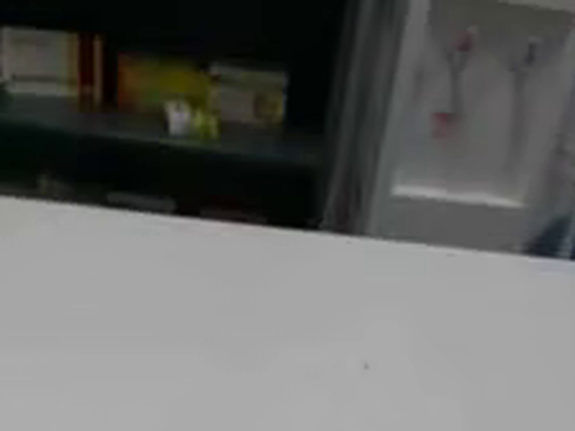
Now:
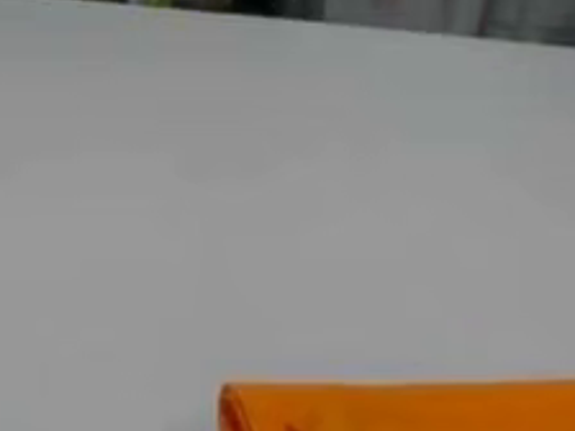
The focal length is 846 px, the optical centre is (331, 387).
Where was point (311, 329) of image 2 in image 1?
out of view
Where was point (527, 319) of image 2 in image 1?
out of view
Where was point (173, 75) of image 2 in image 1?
[233, 359]
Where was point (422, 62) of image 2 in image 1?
out of view
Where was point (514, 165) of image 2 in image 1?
out of view
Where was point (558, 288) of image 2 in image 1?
out of view
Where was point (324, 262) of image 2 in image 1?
out of view
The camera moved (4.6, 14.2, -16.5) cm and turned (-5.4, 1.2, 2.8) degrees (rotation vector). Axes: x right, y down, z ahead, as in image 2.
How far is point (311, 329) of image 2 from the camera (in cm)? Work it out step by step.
Match in image 1: out of view, so can't triangulate
Estimated depth ≈ 31.8 cm
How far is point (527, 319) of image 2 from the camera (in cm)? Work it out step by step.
Match in image 1: out of view, so can't triangulate
Estimated depth ≈ 34.2 cm
